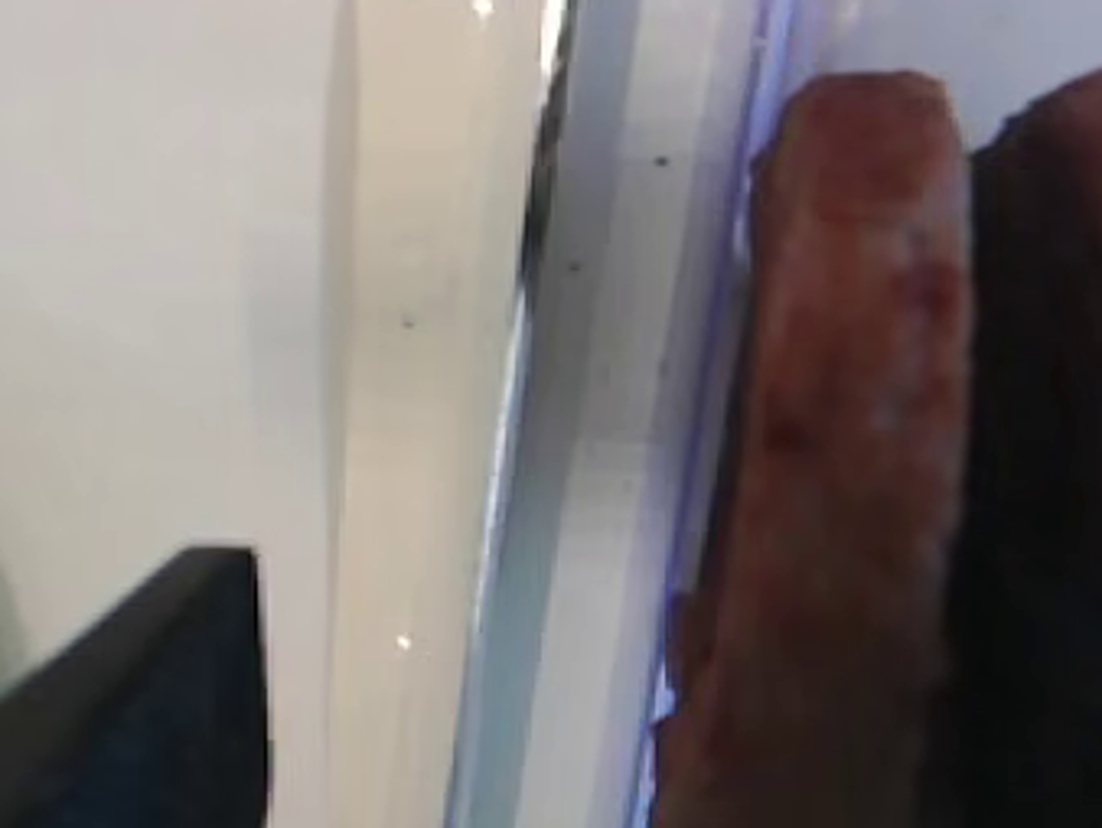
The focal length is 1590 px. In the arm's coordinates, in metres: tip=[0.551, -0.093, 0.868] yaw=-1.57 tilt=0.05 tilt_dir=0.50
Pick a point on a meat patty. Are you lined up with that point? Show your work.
Meat patty: pixel (803, 643)
Going straight down, the gripper lands at: (629, 310)
Offset right in the image ~ 0.013 m
Offset up in the image ~ 0.007 m, ignoring height (the point only appears below the landing spot because of the viewpoint)
Image right, in the arm's axes = (cos(yaw), sin(yaw)) = (cos(-1.57), sin(-1.57)) = (0.001, -1.000)
Image up, in the arm's axes = (-sin(yaw), cos(yaw)) = (1.000, 0.001)
Move = offset right * image right + offset up * image up = 0.013 * (0.001, -1.000) + 0.007 * (1.000, 0.001) = (0.007, -0.013) m
Goal = tip + move = (0.551, -0.093) + (0.007, -0.013) = (0.558, -0.106) m
Length of the move = sqrt(0.007**2 + (-0.013)**2) = 0.015 m
Lined up (within 0.02 m)? 0.015 < 0.02, so yes
